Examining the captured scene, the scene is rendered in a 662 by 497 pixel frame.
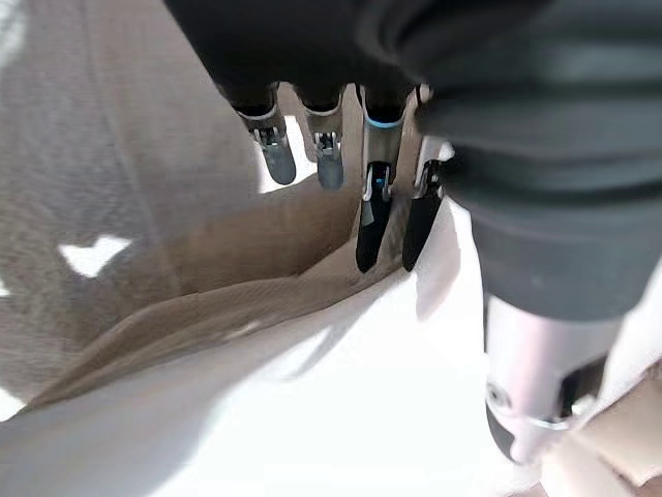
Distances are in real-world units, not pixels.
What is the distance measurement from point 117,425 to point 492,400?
6.69 inches

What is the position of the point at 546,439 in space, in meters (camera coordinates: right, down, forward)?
(0.055, 0.045, 0.085)

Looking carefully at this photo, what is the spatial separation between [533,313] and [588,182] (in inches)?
1.11

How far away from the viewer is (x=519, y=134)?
0.046m

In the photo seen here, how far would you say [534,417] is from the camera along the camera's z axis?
81 millimetres

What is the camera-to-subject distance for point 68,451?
0.154m

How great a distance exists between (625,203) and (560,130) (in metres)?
0.016

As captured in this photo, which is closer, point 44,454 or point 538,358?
point 538,358

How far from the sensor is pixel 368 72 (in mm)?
71

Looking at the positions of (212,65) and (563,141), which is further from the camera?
(212,65)

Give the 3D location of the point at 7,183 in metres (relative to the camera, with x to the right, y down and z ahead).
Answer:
(-0.165, -0.042, 0.160)

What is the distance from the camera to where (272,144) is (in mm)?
141

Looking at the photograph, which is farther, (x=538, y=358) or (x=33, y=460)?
(x=33, y=460)

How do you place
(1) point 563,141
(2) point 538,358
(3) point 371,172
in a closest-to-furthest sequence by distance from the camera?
(1) point 563,141 < (2) point 538,358 < (3) point 371,172

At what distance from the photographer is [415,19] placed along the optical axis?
1.87 inches

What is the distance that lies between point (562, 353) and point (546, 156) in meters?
0.044

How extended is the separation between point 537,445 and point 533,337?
41mm

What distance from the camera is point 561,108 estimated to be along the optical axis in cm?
4.2

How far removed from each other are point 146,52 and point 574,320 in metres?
0.217

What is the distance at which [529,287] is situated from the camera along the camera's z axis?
0.062 m

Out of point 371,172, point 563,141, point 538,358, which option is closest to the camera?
point 563,141

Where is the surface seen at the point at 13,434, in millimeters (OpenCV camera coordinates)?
(-149, 77, 146)

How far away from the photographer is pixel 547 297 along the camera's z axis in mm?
62
